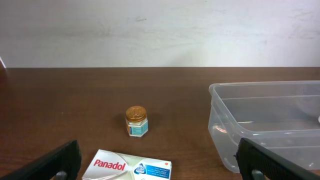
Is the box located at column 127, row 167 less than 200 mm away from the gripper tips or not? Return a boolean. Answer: True
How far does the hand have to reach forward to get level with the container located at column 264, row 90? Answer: The container located at column 264, row 90: 22.3 cm.
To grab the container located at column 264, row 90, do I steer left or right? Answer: Should be right.
